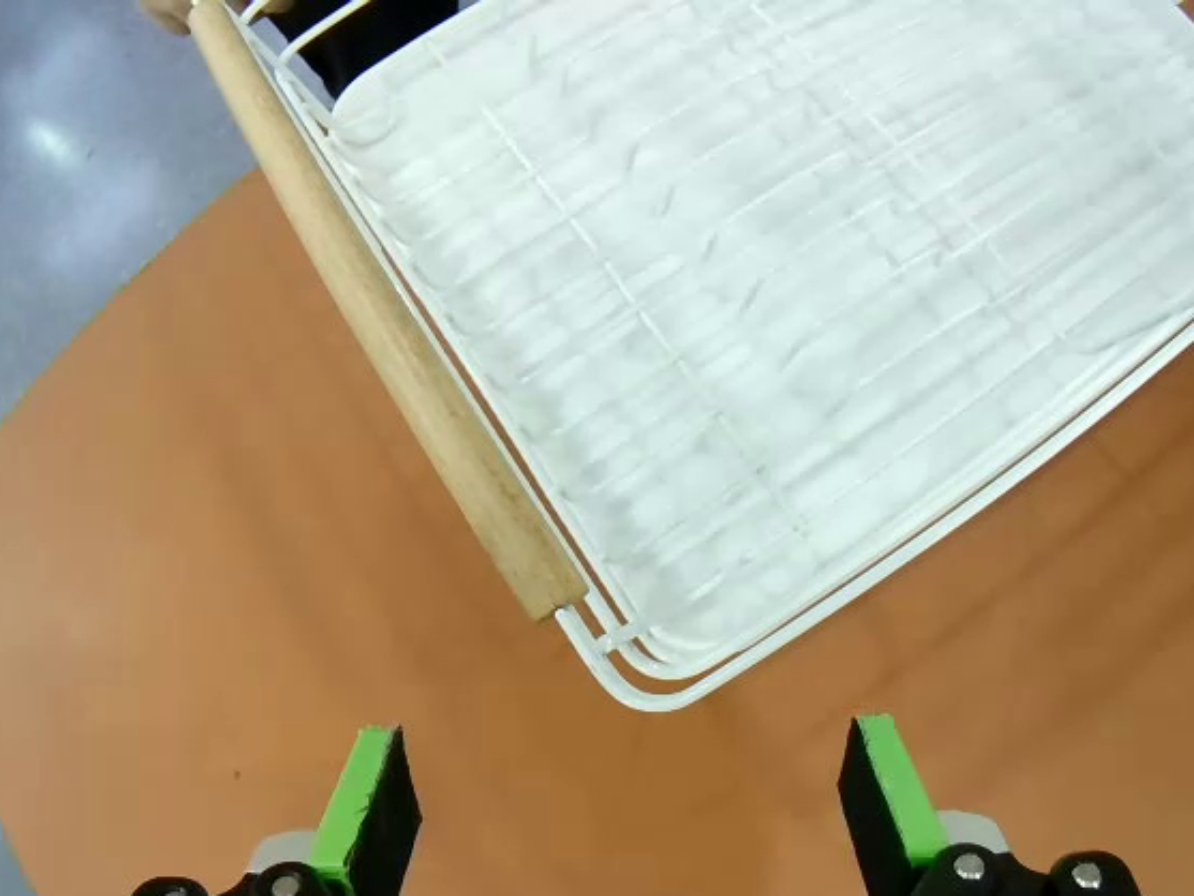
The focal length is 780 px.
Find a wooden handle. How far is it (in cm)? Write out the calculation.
Position in the image: (386, 346)
Edges: (349, 325), (399, 294)
Apparent span = √((399 − 349)² + (325 − 294)²) = 59 px
Physical span ≈ 1.4 cm
Depth = focal length × physical span / apparent span = 780 × 1.4 / 59 = 18.5 cm
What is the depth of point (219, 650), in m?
0.32
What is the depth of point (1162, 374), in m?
0.28
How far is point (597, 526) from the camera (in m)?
0.30
